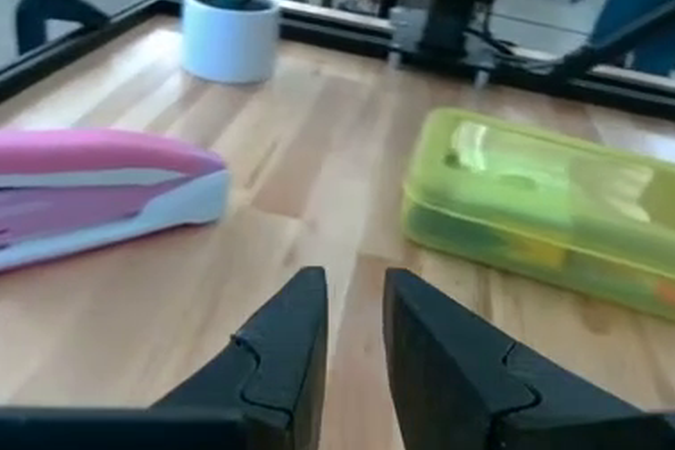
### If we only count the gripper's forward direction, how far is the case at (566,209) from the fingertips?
~9.4 inches

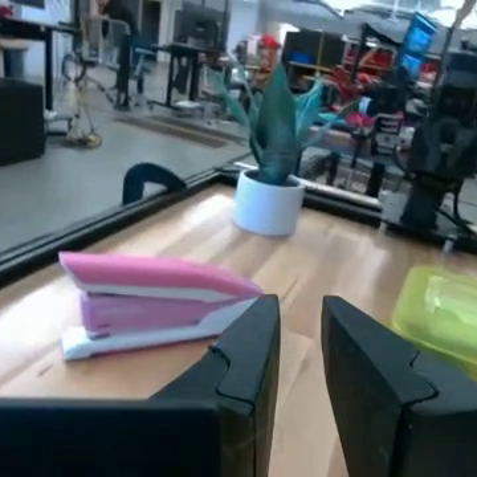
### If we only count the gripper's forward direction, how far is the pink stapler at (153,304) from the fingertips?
~7.9 inches

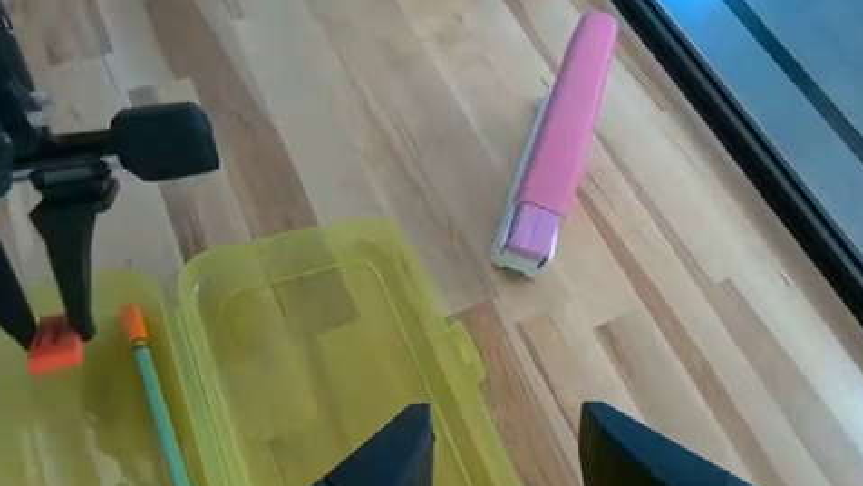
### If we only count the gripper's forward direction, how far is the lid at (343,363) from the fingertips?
~9.0 inches

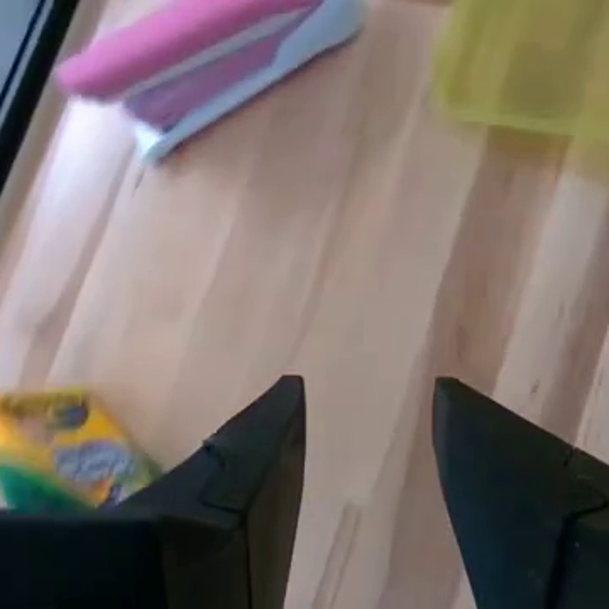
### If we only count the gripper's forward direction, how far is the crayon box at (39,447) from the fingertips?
~5.5 inches

